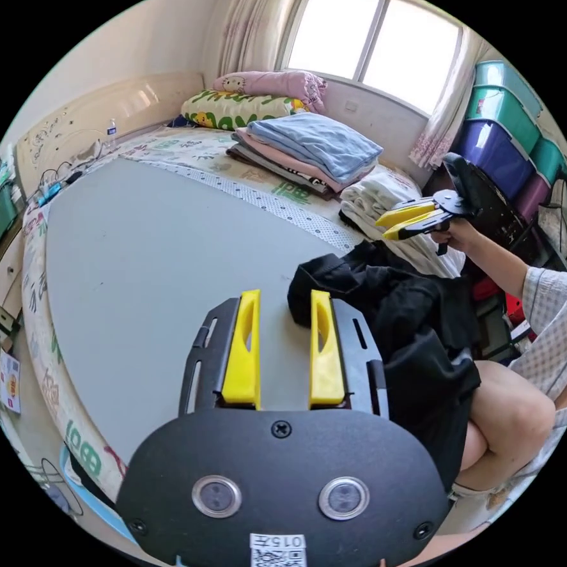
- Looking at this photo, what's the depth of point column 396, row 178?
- ~1015 millimetres
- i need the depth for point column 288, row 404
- ~189 millimetres
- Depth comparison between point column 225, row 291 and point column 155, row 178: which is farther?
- point column 155, row 178
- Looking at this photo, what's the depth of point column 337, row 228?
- ~416 millimetres
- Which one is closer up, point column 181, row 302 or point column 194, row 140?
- point column 181, row 302
